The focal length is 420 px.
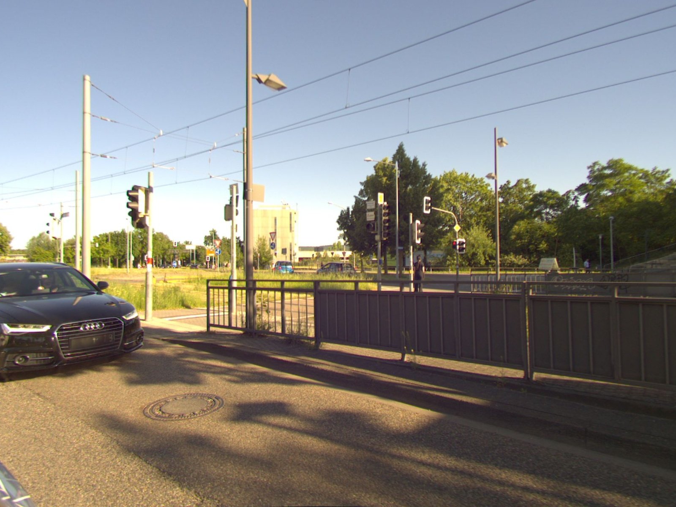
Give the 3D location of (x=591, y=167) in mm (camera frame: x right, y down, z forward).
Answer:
(37502, -12445, 63924)

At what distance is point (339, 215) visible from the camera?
50000 mm

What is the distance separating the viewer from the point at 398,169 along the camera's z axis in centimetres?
4077

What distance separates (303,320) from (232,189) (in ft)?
13.7

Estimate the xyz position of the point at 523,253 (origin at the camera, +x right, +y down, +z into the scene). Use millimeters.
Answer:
(27908, -6, 64706)

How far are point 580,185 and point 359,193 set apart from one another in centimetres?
3509

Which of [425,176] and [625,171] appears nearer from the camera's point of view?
[425,176]

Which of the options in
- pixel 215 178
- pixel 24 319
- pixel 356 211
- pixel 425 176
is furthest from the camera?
pixel 356 211

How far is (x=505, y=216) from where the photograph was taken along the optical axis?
68.0 m

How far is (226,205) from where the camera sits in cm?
1185

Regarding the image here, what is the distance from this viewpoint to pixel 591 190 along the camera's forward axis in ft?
203

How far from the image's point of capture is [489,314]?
14.4 ft

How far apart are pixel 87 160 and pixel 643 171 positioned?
7422cm

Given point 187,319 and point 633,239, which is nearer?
point 187,319

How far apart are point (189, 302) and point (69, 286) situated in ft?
18.6

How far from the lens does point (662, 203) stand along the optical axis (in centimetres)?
5471

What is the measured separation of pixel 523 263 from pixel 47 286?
199 feet

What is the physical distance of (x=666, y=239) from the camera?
5377cm

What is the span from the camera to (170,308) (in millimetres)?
12283

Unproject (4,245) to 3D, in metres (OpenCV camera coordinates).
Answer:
(-62.35, -1.50, 76.47)

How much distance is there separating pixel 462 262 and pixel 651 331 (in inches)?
2439

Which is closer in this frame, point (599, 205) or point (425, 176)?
point (425, 176)

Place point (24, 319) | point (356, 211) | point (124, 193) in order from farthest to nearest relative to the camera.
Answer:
1. point (356, 211)
2. point (124, 193)
3. point (24, 319)
